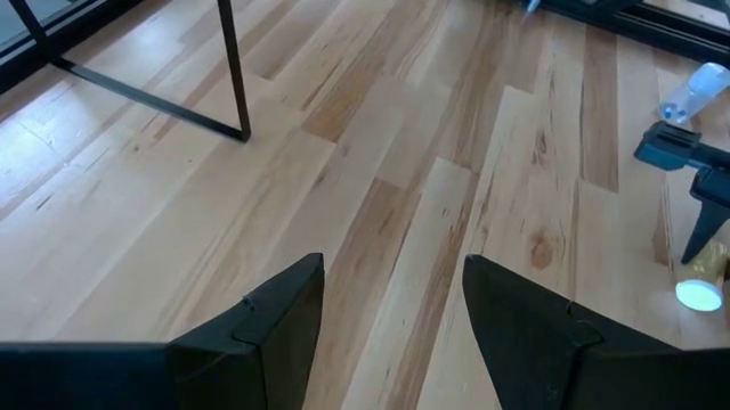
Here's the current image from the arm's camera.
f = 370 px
(1) If the hand keeps moving straight where it points, how far until the fingertips are level with the white cap at (698,294) (centimeters)? Reply in plain English.
Solution: The approach-axis offset between the TCP and the white cap at (698,294) is 16.5 cm.
(2) Is the white cap at (698,294) located on the left relative to the gripper in this image?
Solution: no
(3) Seen from my wrist camera, is the white cap at (698,294) above or below my line, and how far (centimeters)? Reply in plain English.
Solution: In the wrist view, the vertical jog that puts the tool tip in line with the white cap at (698,294) is 11.5 cm down.
